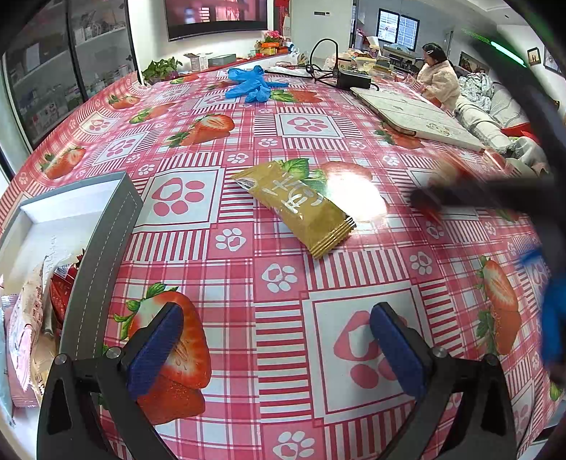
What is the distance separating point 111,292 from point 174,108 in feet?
1.04

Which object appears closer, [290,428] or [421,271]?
[290,428]

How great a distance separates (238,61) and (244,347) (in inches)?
106.14

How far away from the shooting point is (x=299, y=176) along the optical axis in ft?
0.58

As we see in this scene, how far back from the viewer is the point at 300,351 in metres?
0.10

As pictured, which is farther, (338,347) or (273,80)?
(273,80)

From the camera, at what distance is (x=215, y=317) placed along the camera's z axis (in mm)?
106

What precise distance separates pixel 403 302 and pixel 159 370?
132 millimetres

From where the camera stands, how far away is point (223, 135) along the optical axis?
0.727 ft

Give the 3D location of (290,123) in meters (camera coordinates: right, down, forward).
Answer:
(0.010, -0.128, 0.243)

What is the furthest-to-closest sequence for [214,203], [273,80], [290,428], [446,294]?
[273,80], [214,203], [446,294], [290,428]

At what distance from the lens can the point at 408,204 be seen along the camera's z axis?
0.16 m

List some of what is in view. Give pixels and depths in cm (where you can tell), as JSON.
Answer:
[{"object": "person", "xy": [437, 82]}, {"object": "black adapter", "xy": [354, 80], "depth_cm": 35.3}, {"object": "gold snack packet", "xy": [296, 205], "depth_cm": 13.5}, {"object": "grey box", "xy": [100, 248], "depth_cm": 10.1}, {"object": "strawberry tablecloth", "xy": [282, 284], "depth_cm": 11.9}, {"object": "closed laptop", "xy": [416, 115], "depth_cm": 29.7}]

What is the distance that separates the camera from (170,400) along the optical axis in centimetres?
7.4

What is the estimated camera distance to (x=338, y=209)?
5.27 inches

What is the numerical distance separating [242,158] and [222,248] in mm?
98

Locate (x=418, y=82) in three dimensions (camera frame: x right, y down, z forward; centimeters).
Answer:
(37.5, -41.4, 42.7)

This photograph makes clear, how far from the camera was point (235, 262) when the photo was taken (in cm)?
12.7
